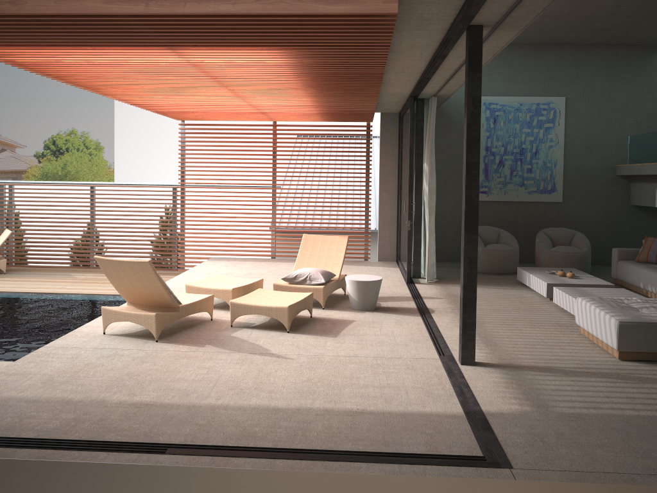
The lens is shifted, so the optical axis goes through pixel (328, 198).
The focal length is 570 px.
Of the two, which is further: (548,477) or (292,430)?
(292,430)

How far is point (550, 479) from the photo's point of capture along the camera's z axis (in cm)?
308

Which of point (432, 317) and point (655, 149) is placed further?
point (655, 149)

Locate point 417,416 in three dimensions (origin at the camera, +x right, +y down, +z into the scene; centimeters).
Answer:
(61, 150, 392)

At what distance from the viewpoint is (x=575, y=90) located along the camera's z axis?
11071 mm

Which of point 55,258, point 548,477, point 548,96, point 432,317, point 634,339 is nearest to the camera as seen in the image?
point 548,477

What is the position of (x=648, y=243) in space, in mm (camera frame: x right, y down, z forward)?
(4913, 685, 8692)

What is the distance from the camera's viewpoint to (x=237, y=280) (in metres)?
7.53

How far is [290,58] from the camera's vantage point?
5395 mm

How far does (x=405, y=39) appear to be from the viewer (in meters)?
5.40

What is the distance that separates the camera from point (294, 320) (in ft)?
21.5

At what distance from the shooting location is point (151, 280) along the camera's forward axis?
5.62 m

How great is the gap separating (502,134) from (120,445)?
372 inches

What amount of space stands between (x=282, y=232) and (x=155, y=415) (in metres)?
10.8

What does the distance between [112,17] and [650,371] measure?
5.21 meters

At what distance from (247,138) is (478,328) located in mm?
6763

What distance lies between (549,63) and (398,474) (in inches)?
386

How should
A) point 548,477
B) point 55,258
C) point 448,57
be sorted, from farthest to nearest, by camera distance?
point 55,258 → point 448,57 → point 548,477

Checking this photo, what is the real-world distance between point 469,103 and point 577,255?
5.90 meters

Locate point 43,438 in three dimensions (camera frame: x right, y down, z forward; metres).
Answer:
(-1.76, 1.48, 3.52)

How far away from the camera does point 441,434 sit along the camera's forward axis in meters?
3.64

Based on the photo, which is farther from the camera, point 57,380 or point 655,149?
point 655,149

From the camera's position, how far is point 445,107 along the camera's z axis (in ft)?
36.8
